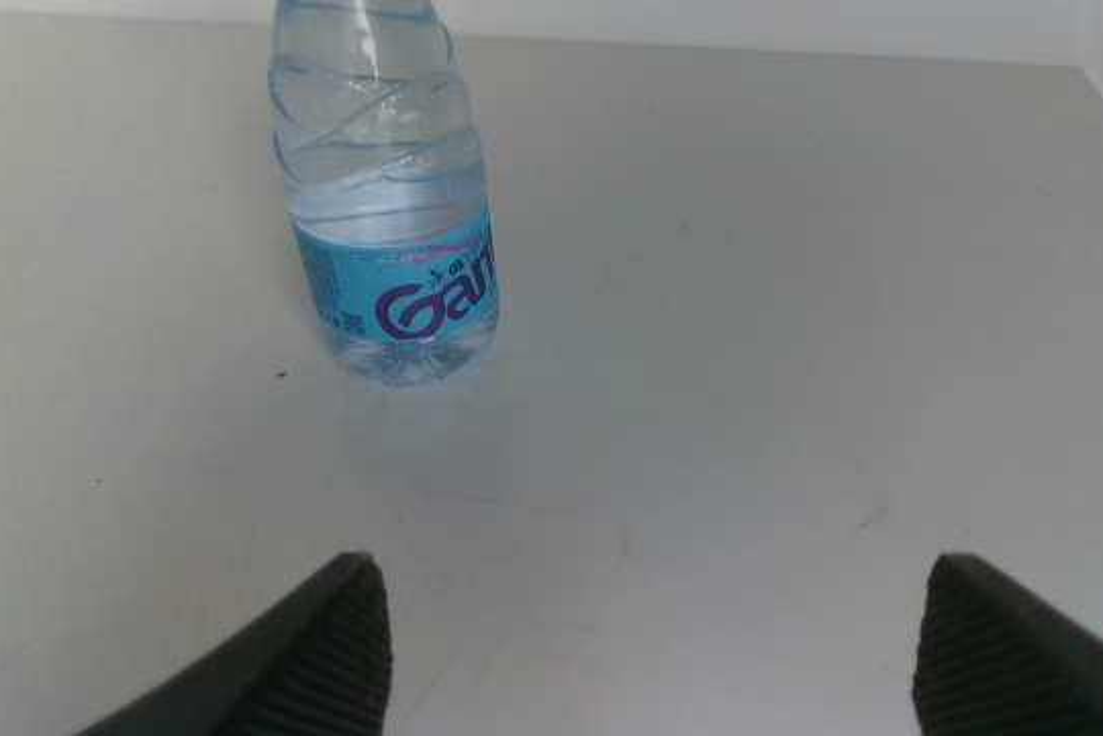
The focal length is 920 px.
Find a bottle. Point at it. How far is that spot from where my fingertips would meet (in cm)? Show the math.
Where the fingertips would meet: pixel (662, 614), depth ≈ 11.9 cm
Bottle: pixel (376, 135), depth ≈ 27.4 cm
Ahead = object depth - fingertip depth = 27.4 - 11.9 = 15.5 cm
Right of the fingertips ≈ -7.6 cm
Down from the fingertips ≈ -10.0 cm
Distance = √(ahead² + right² + down²) = √(15.5² + (-7.6)² + (-10.0)²) = 20.0 cm
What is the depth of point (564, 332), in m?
0.369
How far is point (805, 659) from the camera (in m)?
0.258
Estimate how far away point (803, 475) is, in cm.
31.1
